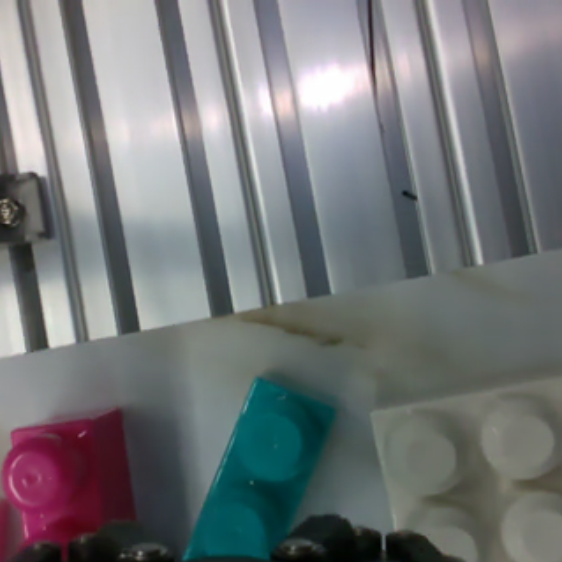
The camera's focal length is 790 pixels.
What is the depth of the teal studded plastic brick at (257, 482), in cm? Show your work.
Actual size ~ 3.1 cm
Endpoints: (220, 467), (300, 500)
Size in pixels = sqrt((300 - 220)**2 + (500 - 467)**2) = 87 px
Depth = focal length * actual size / size in pixels = 790 * 3.1 / 87 = 28.1 cm
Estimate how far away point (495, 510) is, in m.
0.272
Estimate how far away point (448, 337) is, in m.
0.308
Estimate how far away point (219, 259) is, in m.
0.324
